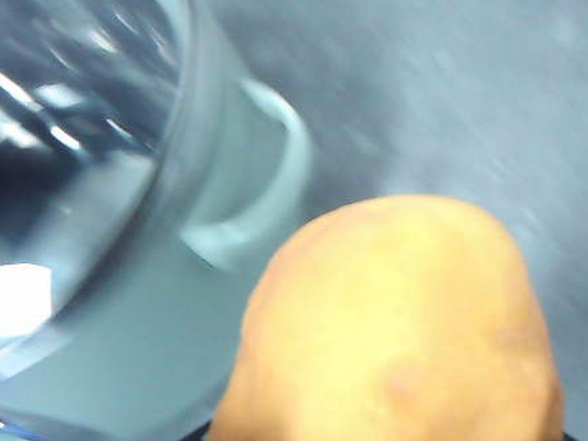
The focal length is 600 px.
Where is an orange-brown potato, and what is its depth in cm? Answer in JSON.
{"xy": [386, 437], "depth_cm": 7.9}
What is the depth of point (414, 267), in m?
0.09
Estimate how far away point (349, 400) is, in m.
0.08
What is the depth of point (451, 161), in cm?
36.4
